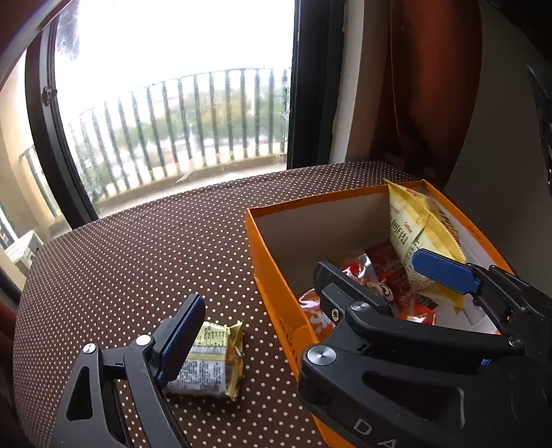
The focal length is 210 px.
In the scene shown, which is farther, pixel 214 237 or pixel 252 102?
pixel 252 102

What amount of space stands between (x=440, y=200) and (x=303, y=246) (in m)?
0.235

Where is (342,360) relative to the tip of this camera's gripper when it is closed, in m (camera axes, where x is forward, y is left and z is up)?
(-0.076, -0.019, -0.001)

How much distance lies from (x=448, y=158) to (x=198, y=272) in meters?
0.713

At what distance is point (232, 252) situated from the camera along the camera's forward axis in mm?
324

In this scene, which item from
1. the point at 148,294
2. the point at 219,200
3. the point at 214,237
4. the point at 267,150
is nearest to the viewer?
the point at 148,294

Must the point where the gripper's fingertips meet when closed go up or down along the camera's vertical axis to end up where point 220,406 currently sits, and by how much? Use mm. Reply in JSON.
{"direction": "down", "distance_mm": 145}

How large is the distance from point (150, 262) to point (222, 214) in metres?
0.156

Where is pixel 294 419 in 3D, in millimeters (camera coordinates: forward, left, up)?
(167, -15, -190)

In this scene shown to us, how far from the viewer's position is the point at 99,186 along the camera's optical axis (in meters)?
0.457

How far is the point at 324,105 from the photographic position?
0.518 metres

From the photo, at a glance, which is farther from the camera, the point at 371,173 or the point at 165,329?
the point at 371,173

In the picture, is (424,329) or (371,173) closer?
(424,329)

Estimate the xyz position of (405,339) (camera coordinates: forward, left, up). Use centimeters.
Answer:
(6.0, -4.4, -3.5)

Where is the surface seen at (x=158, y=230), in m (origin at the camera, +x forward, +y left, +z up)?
(0.354, 0.226, 0.018)

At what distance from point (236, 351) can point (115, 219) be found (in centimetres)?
39.3

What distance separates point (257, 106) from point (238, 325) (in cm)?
57.3

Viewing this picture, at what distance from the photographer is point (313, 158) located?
2.148 feet

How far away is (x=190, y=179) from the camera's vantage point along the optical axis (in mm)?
610

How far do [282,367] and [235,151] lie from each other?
598mm

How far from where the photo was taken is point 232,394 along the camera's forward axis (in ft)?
0.543

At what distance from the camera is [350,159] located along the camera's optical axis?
0.589 m

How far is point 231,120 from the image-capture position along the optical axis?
0.536 m

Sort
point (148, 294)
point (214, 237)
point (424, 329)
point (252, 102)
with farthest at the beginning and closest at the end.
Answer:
point (252, 102), point (214, 237), point (148, 294), point (424, 329)

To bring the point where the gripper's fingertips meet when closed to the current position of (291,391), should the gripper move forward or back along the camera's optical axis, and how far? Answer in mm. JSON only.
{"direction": "forward", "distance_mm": 59}

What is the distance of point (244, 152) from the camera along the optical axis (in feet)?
2.066

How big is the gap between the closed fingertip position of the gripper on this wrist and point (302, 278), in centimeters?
16.3
